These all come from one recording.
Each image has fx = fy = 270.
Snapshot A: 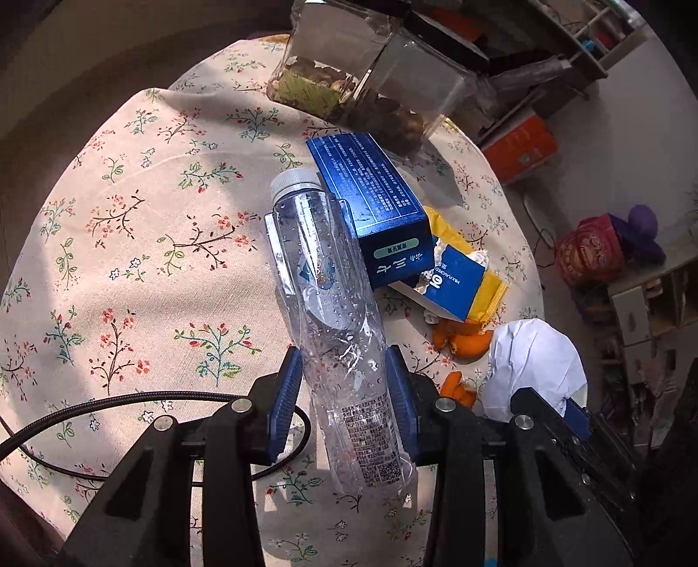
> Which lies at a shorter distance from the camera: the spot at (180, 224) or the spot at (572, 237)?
the spot at (180, 224)
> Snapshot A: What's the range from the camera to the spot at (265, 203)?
roughly 20.3 centimeters
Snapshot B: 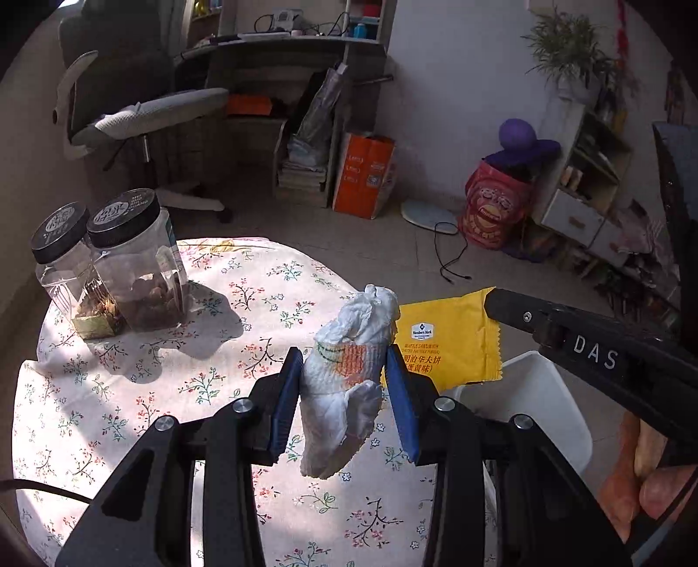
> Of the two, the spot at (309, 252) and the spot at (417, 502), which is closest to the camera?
the spot at (417, 502)
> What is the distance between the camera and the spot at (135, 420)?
roughly 20.2 centimeters
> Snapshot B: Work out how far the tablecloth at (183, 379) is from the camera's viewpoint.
roughly 25.1 centimeters
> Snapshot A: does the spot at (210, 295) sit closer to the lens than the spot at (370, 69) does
yes
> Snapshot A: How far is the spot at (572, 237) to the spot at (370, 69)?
roughly 126.1 centimeters
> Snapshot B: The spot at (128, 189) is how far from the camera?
roughly 82.9 centimeters
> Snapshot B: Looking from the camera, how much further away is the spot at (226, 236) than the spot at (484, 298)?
roughly 73.3 centimeters
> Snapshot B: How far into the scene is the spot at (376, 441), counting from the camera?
roughly 24.1 centimeters
